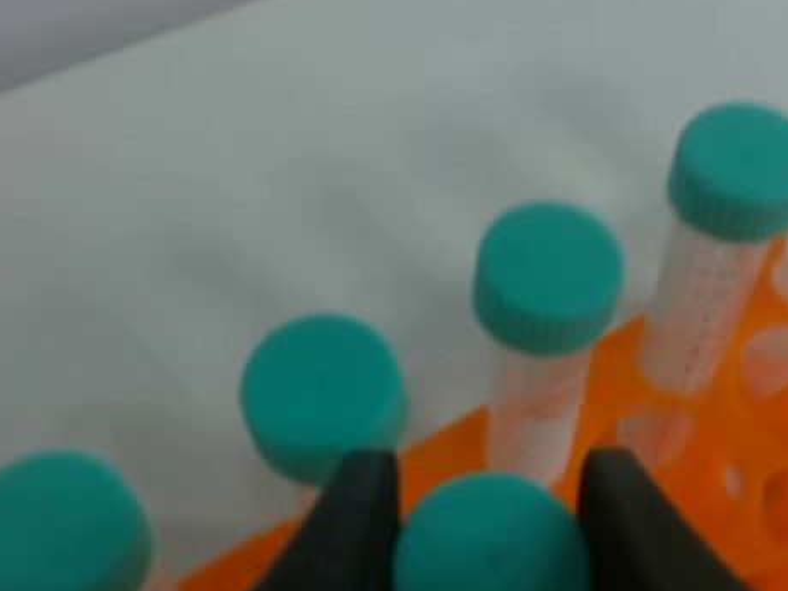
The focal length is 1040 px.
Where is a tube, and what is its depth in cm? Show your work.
Pixel: (492, 574)
Edge pixels: (393, 574), (590, 574)
Apparent size = 590 - 393 = 197 px
True size ~ 2.0 cm
Distance from the camera = focal length * true size / apparent size = 1040 * 2.0 / 197 = 10.6 cm
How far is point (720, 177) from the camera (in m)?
0.151
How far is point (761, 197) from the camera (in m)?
0.150
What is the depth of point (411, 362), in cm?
26.9
